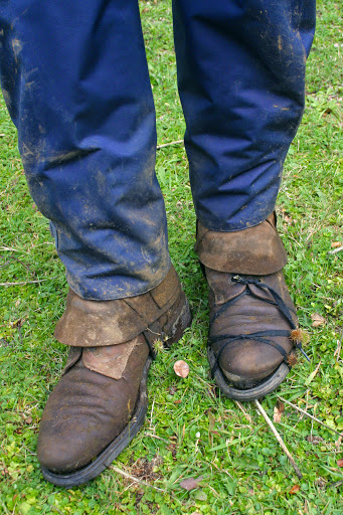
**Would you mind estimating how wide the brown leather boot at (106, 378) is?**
12.9 centimetres.

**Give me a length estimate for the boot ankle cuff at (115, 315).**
15.4 centimetres.

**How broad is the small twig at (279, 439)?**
0.5 centimetres.

